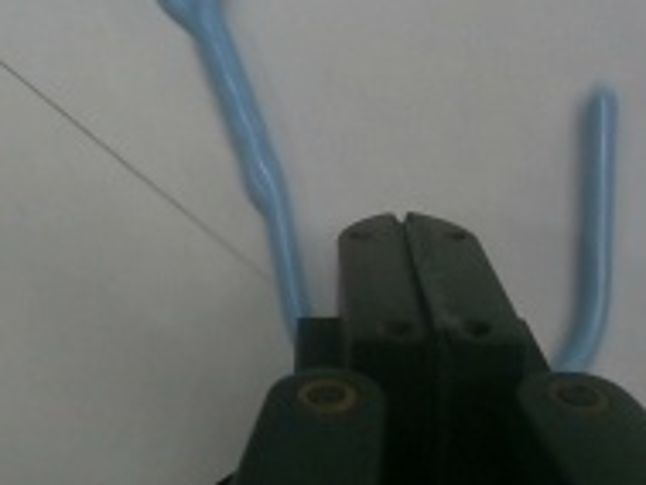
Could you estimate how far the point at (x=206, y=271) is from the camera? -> 0.12 m
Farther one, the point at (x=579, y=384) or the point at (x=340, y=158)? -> the point at (x=340, y=158)
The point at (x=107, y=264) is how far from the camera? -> 0.12 m
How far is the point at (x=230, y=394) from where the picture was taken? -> 0.11 m
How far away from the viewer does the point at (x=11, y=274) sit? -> 0.12 m
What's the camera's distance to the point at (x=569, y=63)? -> 0.12 m
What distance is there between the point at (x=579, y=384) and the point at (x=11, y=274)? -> 0.09 m
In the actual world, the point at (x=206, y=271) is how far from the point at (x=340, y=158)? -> 0.03 m
